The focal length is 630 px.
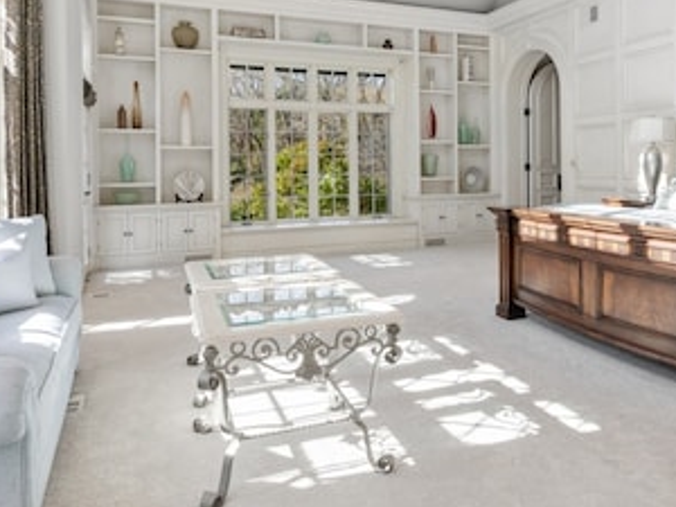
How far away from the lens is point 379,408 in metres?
2.89

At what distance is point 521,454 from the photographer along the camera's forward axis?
2395 mm

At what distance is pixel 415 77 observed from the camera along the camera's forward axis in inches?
307

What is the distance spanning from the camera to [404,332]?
13.3ft

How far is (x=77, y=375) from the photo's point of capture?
3526 millimetres

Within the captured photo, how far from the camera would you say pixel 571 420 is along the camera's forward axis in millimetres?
2671

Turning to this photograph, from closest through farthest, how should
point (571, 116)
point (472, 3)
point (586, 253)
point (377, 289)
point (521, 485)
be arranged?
point (521, 485) < point (586, 253) < point (377, 289) < point (571, 116) < point (472, 3)

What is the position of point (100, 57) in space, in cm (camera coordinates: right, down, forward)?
(-246, -208, 669)

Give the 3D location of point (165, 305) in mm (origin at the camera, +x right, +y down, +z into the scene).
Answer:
(-1272, 356, 5041)

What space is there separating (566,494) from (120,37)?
250 inches

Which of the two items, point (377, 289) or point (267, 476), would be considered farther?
point (377, 289)

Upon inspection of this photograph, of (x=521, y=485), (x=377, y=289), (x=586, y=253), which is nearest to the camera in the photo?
(x=521, y=485)

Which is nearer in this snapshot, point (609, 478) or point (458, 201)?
point (609, 478)

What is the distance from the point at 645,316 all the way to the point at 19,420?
8.84ft

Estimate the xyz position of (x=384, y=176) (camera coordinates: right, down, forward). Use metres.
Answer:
(0.63, -1.03, 8.21)

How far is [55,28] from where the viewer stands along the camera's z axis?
14.9 ft

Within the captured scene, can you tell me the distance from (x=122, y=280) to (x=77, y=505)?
13.4 ft

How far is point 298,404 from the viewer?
2.96 m

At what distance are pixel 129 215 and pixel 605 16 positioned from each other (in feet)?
17.5

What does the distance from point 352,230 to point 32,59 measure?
405cm

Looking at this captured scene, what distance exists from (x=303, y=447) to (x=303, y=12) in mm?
5965

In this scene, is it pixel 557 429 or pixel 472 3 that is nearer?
pixel 557 429

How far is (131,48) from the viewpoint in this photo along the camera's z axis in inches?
271
